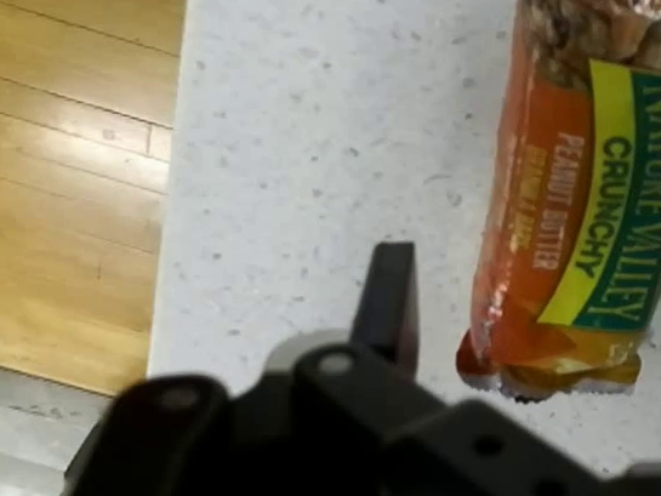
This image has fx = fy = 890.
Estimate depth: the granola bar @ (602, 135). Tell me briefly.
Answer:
In this image, the depth of the granola bar @ (602, 135) is roughly 16.2 cm.
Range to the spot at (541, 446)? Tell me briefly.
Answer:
In camera coordinates, the spot at (541, 446) has a depth of 8.9 cm.
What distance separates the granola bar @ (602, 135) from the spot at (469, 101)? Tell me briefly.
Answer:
The distance separating the granola bar @ (602, 135) and the spot at (469, 101) is roughly 4.1 cm.
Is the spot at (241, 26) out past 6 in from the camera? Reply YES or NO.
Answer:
YES
